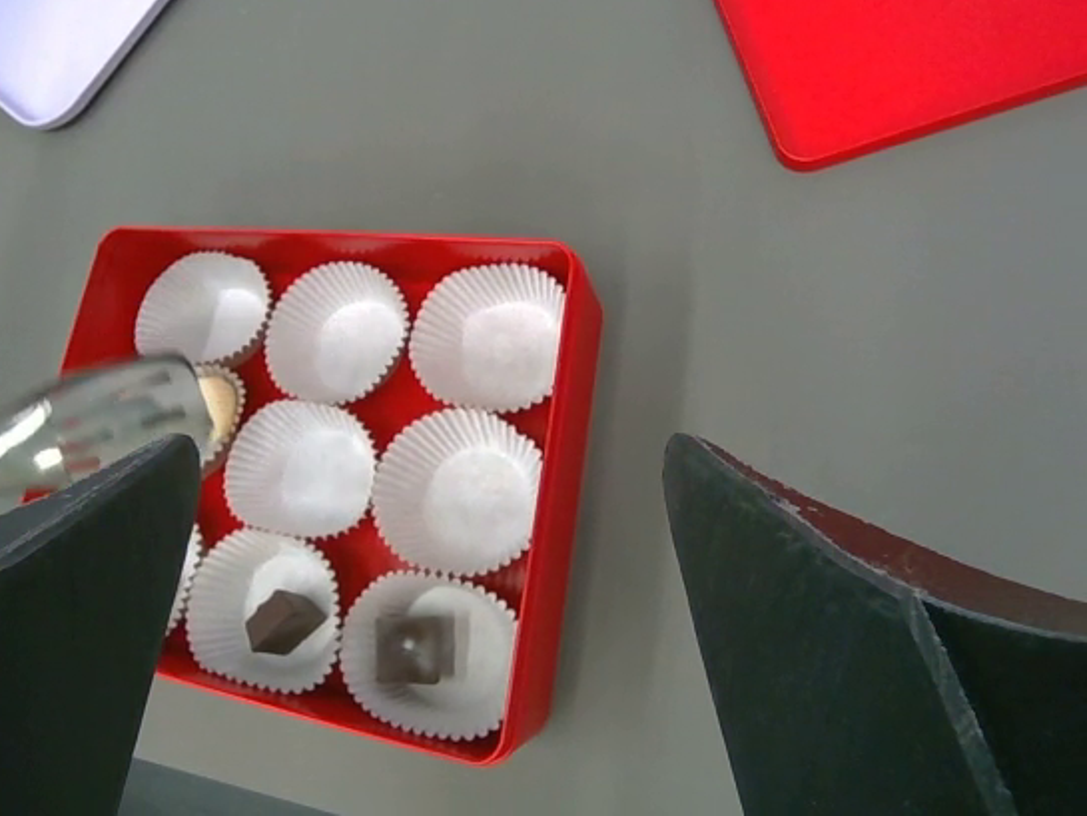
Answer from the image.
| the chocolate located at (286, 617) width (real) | 0.03m |
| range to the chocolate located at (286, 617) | 0.34m |
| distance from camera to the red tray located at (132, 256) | 0.41m |
